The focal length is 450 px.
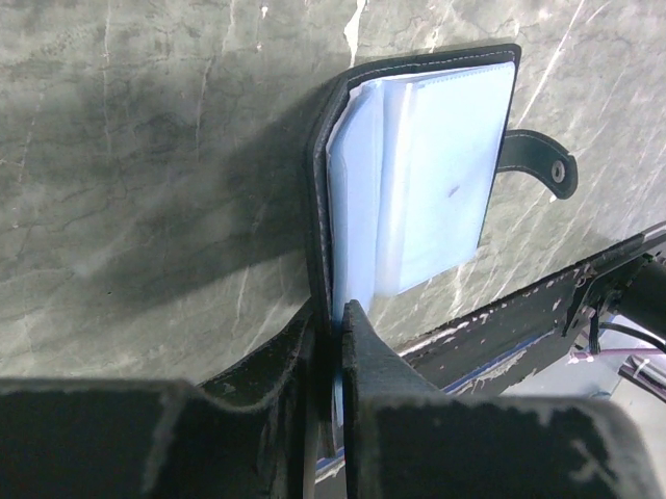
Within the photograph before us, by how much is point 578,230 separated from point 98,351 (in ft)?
1.042

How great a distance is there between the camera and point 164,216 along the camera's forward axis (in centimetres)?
13.5

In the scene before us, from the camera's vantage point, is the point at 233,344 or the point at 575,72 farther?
the point at 575,72

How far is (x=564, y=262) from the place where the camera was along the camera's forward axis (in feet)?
1.113

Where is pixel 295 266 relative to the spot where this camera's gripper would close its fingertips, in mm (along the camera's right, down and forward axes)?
(-15, -12, 26)

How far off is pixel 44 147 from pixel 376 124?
0.317ft

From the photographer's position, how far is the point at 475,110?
0.177 metres

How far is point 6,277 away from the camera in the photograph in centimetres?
11.8

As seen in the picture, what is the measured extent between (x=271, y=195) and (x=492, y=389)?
11.60 inches

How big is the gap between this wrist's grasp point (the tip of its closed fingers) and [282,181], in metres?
0.045

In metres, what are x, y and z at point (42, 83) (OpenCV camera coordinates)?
(-0.065, -0.037, 0.103)

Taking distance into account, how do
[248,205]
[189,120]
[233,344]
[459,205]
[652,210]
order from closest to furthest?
[189,120] < [248,205] < [233,344] < [459,205] < [652,210]

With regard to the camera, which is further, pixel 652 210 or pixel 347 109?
pixel 652 210

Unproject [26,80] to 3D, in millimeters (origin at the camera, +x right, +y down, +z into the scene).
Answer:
(-67, -37, 101)

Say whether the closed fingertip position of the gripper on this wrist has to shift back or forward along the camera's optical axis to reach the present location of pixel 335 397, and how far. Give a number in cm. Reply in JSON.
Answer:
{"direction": "back", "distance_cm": 2.3}

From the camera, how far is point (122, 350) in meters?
0.149

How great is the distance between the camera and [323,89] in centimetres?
14.5

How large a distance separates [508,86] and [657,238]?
392 millimetres

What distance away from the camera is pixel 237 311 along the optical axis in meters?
0.170

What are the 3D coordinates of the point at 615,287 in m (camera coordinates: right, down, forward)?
(0.267, 0.036, 0.409)

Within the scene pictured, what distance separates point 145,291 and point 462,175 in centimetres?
13.3

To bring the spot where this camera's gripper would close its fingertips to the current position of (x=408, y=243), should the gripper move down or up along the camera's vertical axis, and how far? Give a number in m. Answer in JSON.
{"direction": "up", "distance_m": 0.021}

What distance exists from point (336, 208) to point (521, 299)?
25.0cm

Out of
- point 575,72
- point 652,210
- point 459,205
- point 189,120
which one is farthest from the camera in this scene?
point 652,210

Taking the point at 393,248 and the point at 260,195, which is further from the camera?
the point at 393,248

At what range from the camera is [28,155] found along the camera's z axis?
108 millimetres

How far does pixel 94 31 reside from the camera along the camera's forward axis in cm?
10.4
